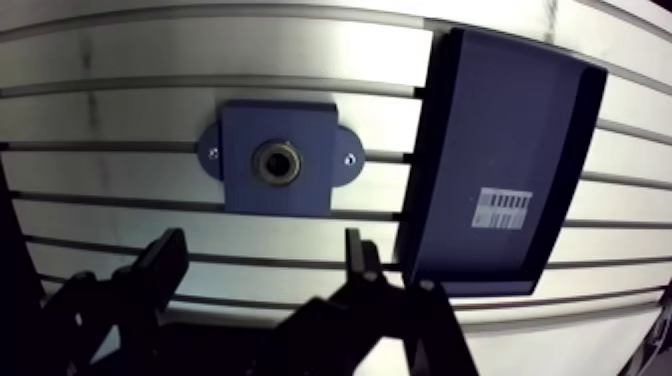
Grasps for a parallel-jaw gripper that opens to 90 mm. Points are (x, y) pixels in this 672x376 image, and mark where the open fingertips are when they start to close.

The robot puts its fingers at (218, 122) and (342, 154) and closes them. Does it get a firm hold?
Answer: Yes

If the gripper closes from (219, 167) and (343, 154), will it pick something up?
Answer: Yes

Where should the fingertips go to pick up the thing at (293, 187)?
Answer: [[218, 151], [344, 157]]

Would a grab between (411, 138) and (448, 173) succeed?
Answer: Yes

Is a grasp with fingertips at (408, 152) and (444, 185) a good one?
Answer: Yes

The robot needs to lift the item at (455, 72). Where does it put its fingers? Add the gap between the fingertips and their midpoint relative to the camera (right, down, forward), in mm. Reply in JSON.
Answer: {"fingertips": [[410, 155], [447, 162]], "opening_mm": 29, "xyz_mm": [70, -28, 268]}

